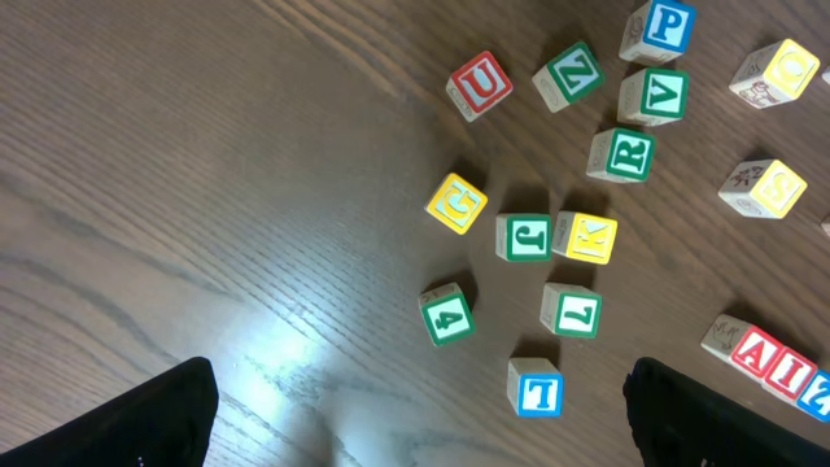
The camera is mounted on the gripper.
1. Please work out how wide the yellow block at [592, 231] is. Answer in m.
approx. 0.029 m
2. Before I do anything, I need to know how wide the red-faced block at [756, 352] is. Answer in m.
approx. 0.028 m
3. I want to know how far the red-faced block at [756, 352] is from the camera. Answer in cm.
approx. 28.9 cm
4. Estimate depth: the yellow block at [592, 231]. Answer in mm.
approx. 275 mm
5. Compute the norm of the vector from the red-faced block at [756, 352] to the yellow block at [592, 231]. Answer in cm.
approx. 14.8 cm
